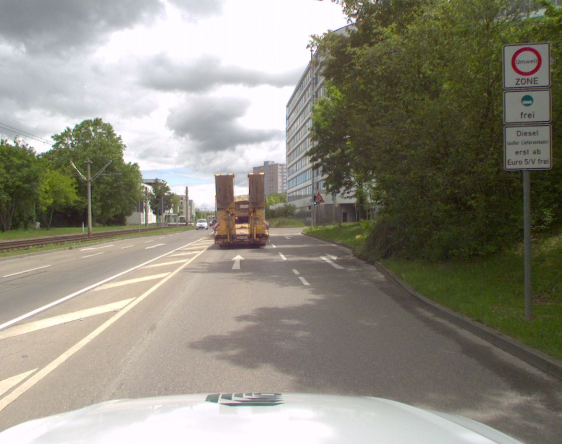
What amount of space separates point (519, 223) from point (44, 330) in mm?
8726

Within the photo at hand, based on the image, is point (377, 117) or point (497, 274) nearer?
point (497, 274)

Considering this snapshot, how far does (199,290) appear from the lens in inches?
372

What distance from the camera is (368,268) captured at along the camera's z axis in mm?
13079

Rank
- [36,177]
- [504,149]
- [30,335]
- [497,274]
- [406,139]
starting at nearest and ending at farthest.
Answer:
[30,335] < [504,149] < [497,274] < [406,139] < [36,177]

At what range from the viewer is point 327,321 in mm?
6874

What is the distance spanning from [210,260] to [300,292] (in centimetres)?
702

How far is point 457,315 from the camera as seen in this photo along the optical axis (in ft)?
22.6

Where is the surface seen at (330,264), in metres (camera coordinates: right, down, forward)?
(1.42, 1.25, 14.18)

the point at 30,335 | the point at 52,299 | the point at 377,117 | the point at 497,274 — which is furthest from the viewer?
the point at 377,117

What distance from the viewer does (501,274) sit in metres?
9.43

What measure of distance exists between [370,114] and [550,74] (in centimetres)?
547

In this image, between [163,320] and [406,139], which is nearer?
[163,320]

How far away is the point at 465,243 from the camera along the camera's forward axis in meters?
11.0

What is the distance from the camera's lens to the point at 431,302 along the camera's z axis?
25.8 ft

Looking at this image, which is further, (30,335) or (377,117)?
(377,117)

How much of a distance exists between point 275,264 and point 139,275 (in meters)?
4.31

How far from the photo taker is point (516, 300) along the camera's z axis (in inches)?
294

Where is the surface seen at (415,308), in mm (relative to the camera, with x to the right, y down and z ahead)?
(2172, 1392, 7903)

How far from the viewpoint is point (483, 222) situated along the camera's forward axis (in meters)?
11.4

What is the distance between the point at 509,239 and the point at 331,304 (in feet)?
16.5

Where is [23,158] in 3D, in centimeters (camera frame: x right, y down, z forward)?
(-2275, -553, 3888)

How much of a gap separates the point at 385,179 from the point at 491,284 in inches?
183
